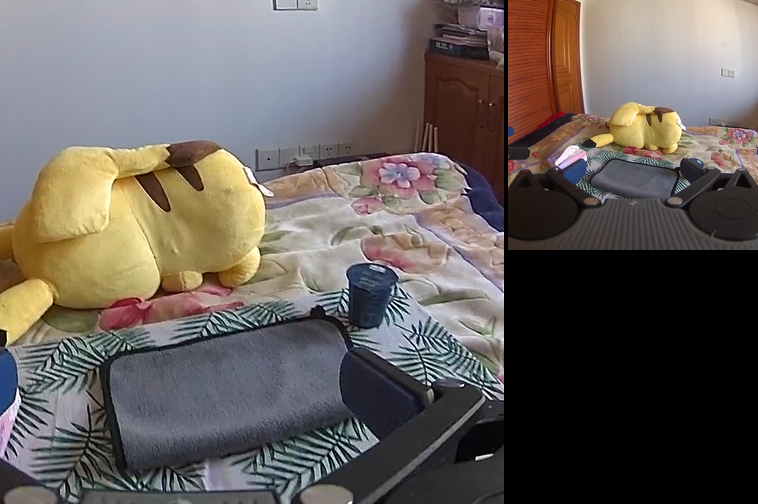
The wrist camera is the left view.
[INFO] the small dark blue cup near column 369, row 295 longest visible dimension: 3.3 inches
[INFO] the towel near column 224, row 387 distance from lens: 20.5 inches
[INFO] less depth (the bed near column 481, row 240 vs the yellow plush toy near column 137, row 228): the yellow plush toy
